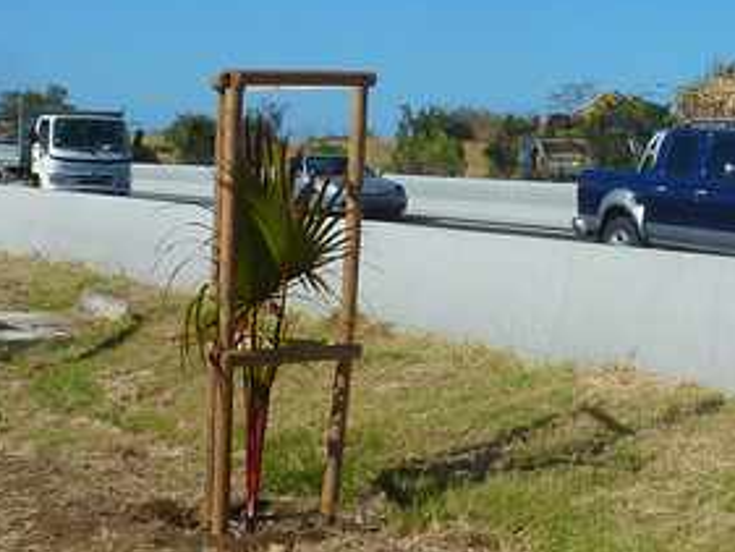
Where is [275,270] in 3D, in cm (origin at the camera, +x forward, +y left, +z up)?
(970, 38, 2)

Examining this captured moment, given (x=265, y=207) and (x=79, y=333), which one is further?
(x=79, y=333)

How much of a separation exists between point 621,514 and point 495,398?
9.78ft

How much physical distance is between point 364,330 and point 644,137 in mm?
26942

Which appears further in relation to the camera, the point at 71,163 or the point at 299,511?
the point at 71,163

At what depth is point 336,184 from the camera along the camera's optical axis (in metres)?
11.2

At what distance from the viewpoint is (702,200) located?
19754 millimetres

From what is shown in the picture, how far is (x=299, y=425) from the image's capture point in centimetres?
1276

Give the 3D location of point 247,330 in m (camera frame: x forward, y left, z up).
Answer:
(10.08, 0.52, -0.24)

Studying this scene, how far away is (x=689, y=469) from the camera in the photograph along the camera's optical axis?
32.7 feet

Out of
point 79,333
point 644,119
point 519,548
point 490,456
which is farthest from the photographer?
point 644,119

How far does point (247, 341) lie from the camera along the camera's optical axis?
1058cm

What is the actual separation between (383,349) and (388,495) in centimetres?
408

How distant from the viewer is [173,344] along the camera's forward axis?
16016 millimetres

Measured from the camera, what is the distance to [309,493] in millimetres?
10892

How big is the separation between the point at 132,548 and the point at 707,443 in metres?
2.69

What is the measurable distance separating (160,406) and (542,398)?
9.82 feet

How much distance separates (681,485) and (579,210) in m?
12.6

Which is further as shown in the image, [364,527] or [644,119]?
[644,119]

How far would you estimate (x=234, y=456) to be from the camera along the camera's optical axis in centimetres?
1176

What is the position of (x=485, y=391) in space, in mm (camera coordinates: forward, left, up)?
(12598, -654, -644)

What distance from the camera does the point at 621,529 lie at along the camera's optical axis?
360 inches

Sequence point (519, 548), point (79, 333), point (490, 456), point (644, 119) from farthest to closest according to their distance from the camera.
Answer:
point (644, 119)
point (79, 333)
point (490, 456)
point (519, 548)
